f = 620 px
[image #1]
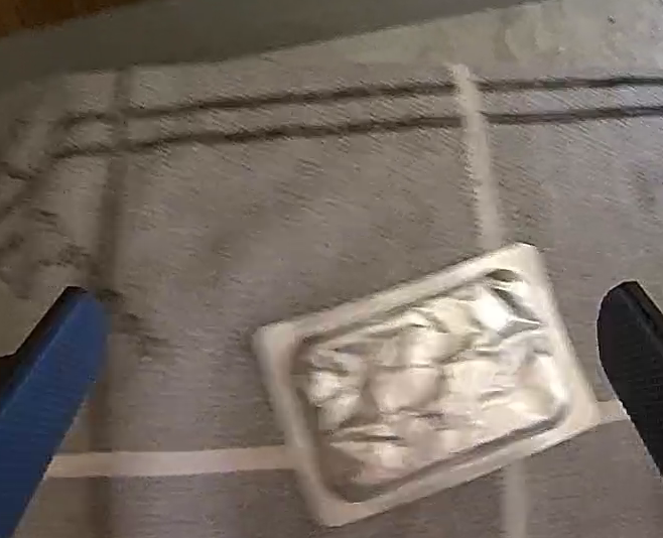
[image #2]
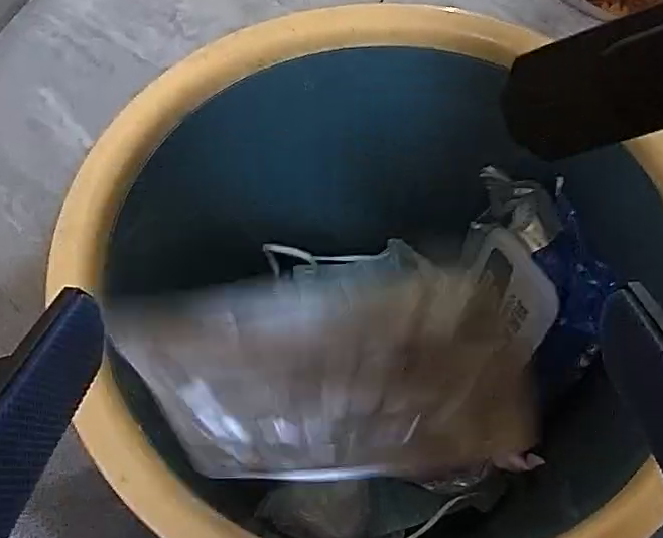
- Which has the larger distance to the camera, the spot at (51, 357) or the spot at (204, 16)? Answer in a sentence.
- Depth comparison of the spot at (51, 357) and the spot at (204, 16): the farther is the spot at (204, 16).
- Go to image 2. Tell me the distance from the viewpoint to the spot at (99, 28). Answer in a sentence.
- The spot at (99, 28) lies at roughly 650 millimetres from the camera.
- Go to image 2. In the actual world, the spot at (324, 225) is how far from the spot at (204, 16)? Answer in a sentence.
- Between the spot at (324, 225) and the spot at (204, 16), the distance is 407 millimetres.
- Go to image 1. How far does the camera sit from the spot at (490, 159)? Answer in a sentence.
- The photo places the spot at (490, 159) at a depth of 221 millimetres.
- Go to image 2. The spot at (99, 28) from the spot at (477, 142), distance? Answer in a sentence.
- The straight-line distance between the spot at (99, 28) and the spot at (477, 142) is 529 millimetres.
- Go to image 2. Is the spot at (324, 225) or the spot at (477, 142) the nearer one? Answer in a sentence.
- Of the spot at (477, 142) and the spot at (324, 225), the one nearer the lens is the spot at (477, 142).
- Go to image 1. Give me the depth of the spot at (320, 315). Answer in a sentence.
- From where the picture was taken, the spot at (320, 315) is about 204 millimetres away.
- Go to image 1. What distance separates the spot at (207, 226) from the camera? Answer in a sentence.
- The photo places the spot at (207, 226) at a depth of 211 millimetres.
